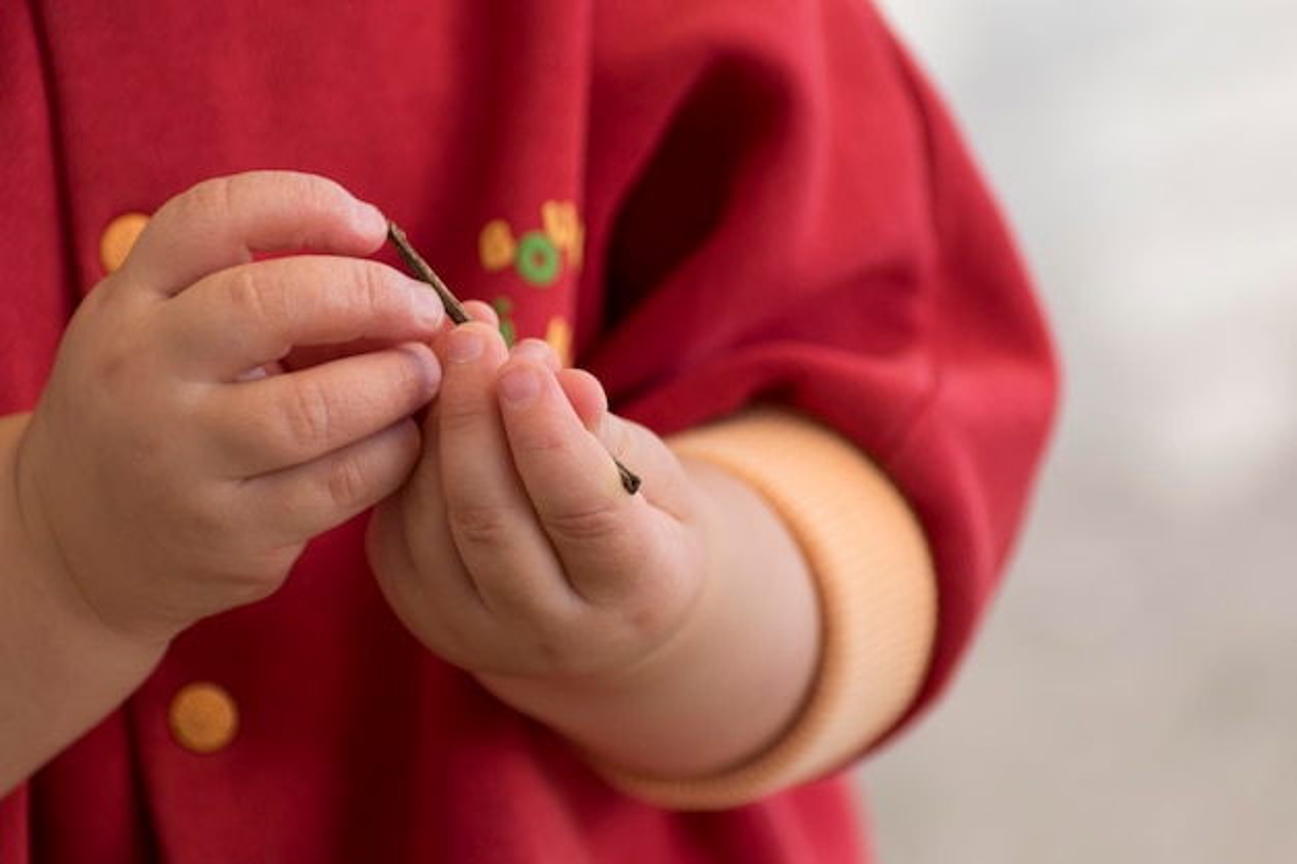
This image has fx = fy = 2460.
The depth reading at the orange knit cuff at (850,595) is 49.2 centimetres.
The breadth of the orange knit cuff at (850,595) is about 7.4 centimetres.
